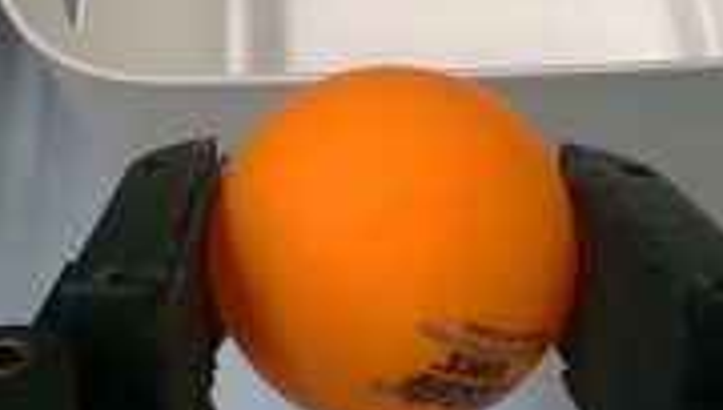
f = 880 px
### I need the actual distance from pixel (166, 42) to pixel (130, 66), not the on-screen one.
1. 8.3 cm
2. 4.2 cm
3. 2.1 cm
2

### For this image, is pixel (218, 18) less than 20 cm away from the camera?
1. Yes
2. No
2

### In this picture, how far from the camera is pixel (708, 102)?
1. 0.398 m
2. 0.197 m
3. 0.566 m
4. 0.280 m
2

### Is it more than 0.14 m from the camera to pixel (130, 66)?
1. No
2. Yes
2

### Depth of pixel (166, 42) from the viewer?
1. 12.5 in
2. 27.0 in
1

